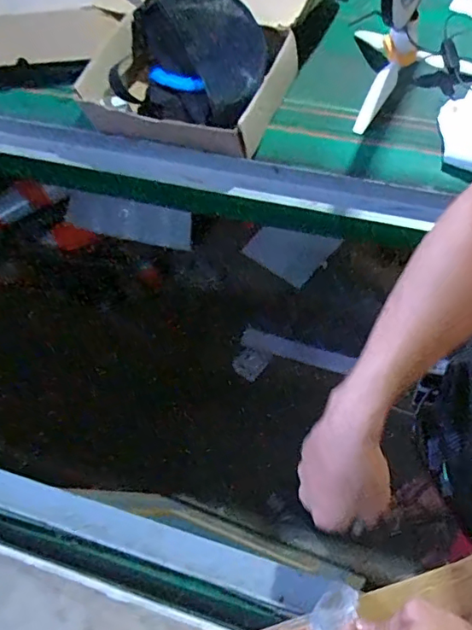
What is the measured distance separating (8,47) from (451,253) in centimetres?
80.3

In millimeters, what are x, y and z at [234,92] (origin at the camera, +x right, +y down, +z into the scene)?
(12, -307, 778)

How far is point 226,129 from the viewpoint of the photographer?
0.75m

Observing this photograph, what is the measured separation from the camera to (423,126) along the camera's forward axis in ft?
2.46

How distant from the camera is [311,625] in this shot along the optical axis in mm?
419

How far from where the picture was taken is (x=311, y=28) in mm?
958

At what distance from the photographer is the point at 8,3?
35.53 inches

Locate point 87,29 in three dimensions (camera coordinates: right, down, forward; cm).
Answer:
(-20.8, -43.2, 90.4)

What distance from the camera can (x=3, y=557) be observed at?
0.54m

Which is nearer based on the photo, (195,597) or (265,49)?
(195,597)

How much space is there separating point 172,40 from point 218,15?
75 millimetres

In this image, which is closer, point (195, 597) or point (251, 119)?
point (195, 597)

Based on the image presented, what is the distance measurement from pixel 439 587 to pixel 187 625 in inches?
9.07

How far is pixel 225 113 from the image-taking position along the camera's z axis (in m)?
0.76

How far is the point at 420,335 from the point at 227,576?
0.31 m

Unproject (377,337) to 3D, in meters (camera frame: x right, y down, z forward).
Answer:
(0.117, 0.019, 0.402)

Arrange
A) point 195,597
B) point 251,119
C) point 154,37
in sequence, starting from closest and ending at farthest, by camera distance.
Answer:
point 195,597 → point 251,119 → point 154,37

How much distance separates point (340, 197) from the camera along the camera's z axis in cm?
72.6

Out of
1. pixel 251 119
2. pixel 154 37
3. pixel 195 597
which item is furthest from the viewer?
pixel 154 37

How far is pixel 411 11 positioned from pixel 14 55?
1.976 feet

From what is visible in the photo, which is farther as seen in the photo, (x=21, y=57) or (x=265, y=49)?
(x=21, y=57)

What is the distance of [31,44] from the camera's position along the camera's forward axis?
914 mm

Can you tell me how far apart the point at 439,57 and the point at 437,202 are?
0.24 meters
